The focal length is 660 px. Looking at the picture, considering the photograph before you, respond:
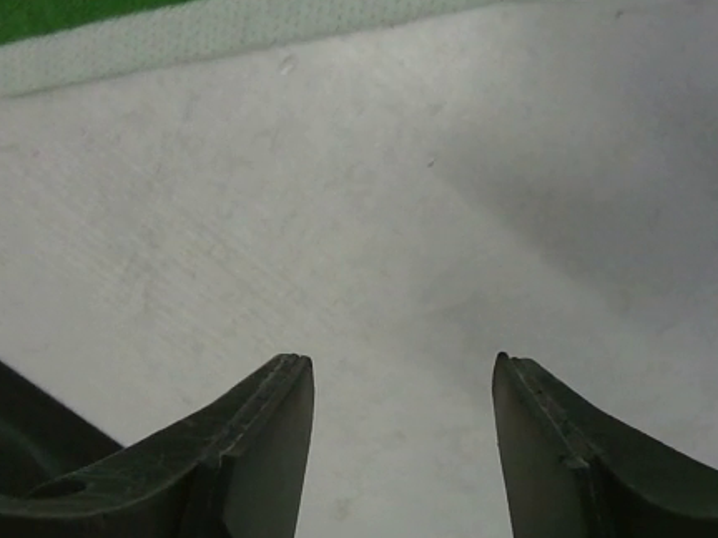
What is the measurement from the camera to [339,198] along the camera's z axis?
223 millimetres

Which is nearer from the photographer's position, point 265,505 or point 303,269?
point 265,505

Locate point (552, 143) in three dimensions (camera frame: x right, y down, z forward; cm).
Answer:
(5.8, -3.7, 19.2)

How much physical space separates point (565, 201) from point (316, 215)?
0.084m

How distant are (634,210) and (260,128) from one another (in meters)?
0.122

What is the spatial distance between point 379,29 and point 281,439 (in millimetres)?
127

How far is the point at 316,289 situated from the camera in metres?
0.245

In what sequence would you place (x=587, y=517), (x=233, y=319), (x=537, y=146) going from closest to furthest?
(x=587, y=517)
(x=537, y=146)
(x=233, y=319)

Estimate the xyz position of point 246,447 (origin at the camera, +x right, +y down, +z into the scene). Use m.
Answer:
(-0.016, 0.025, 0.093)

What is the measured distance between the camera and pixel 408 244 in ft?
0.734

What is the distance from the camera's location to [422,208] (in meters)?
0.215

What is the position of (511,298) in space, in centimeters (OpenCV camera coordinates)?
(5.2, 1.0, 22.2)

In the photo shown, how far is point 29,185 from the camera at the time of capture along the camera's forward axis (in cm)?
26.3

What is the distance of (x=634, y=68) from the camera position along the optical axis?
175mm

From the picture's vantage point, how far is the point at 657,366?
21.7 cm

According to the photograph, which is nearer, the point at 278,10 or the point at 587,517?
the point at 587,517

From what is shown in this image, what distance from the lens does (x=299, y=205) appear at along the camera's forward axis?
0.230 m

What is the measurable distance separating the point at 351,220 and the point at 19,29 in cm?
13.0

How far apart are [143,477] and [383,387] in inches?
7.26

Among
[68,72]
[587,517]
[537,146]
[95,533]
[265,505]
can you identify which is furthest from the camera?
[68,72]

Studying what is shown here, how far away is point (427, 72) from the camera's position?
19.3 centimetres

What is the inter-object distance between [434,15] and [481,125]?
0.034 m

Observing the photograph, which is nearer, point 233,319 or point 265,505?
point 265,505
